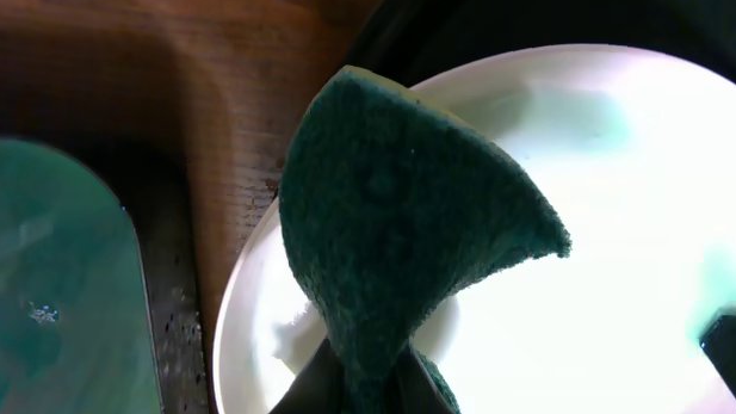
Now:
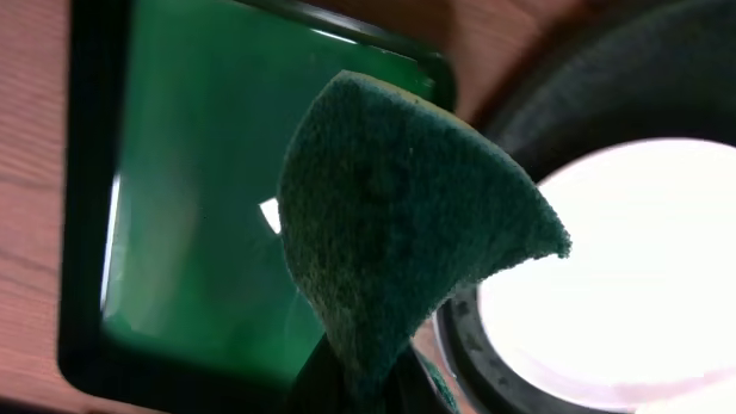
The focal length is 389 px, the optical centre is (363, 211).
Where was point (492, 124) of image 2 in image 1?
hidden
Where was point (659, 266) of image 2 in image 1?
[672, 372]
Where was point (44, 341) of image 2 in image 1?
out of view
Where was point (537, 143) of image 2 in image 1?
hidden
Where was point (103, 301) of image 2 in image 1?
out of view
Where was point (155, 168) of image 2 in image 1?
out of view
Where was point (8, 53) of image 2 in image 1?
out of view
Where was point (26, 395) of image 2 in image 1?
out of view
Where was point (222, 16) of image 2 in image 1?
out of view
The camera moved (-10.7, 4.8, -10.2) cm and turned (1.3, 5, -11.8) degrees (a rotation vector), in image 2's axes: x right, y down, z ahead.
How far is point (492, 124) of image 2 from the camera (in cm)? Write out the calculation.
Same point in image 1: hidden, so can't triangulate
Depth ≈ 23.0 cm
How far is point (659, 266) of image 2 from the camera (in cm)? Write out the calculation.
Same point in image 1: (672, 372)
Lens distortion: small
With the camera's turn undone = (672, 372) rotated by (-1.3, -5, 11.8) degrees = (586, 427)
Disparity in y = 427 − 266 = 161 px
Pixels from centre = 427 − 211 = 216 px
Depth = (focal length × move down − pixels from centre × move ahead) / disparity = (389 × 4.8 − 216 × (-10.2)) / 161 = (1867.2 − (-2203.2)) / 161 = 4070.4 / 161 = 25.3 cm
